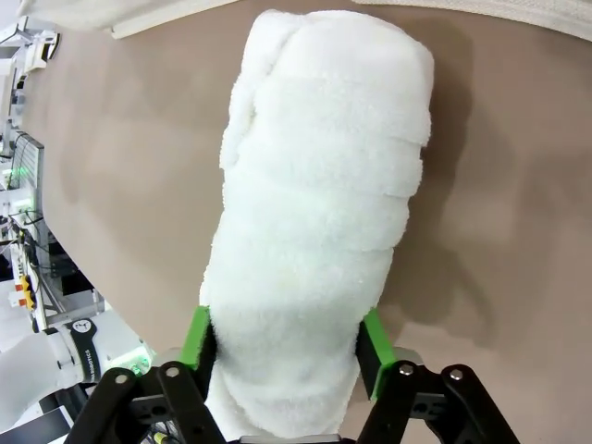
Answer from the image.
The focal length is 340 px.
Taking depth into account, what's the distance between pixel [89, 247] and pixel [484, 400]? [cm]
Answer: 45.5
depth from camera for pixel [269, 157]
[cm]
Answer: 10.4
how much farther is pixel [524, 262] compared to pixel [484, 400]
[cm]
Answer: 4.4
